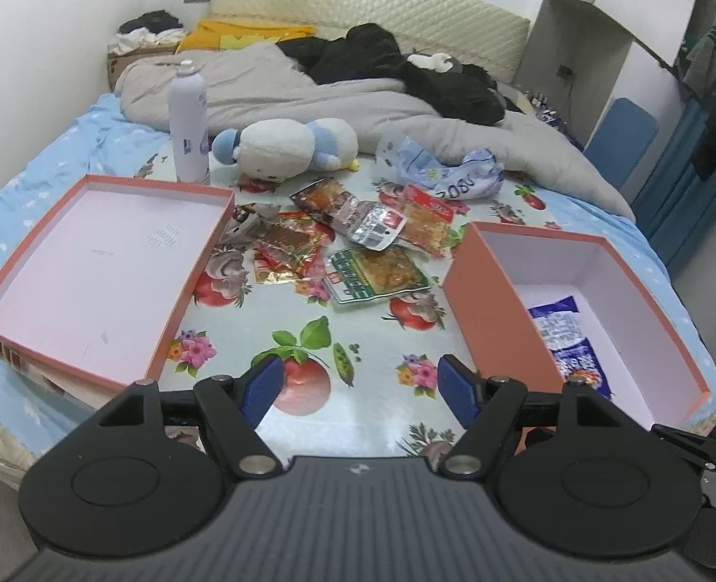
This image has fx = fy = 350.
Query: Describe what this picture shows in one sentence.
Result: A black gripper with blue finger pads faces a table with a fruit-and-flower patterned cover, where several snack packets, a white bottle and a white-and-blue plush toy sit between two orange-edged containers, with a bed behind them.
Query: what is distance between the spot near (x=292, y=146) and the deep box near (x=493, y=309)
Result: 15.6in
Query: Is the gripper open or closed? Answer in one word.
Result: Open
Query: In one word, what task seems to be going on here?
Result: Sorting
